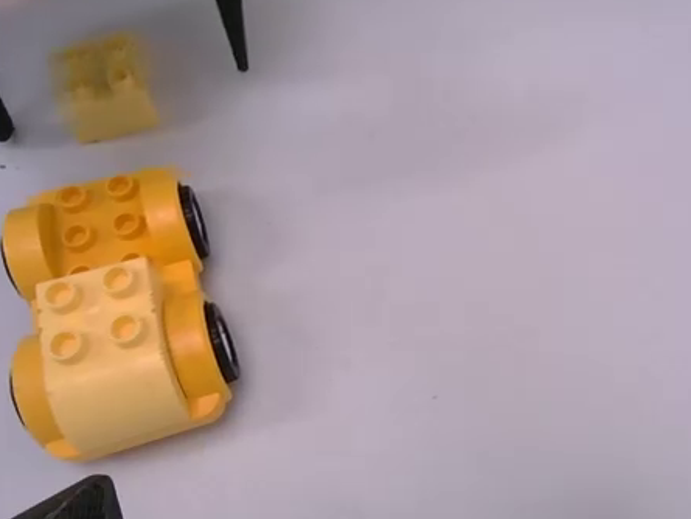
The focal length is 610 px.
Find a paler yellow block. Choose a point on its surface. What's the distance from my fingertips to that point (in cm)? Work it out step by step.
Where the fingertips would meet: at (421, 507), depth: about 9.5 cm
Paler yellow block: at (101, 78), depth: about 23.6 cm
Forward = object depth - fingertip depth = 23.6 - 9.5 = 14.1 cm
Right of the fingertips: about -12.4 cm
Down from the fingertips: about -11.5 cm
Distance = sqrt(forward^2 + right^2 + down^2) = sqrt(14.1^2 + (-12.4)^2 + (-11.5)^2) = 22.0 cm
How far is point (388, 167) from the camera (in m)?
0.248
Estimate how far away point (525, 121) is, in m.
0.263
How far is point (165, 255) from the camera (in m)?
0.200
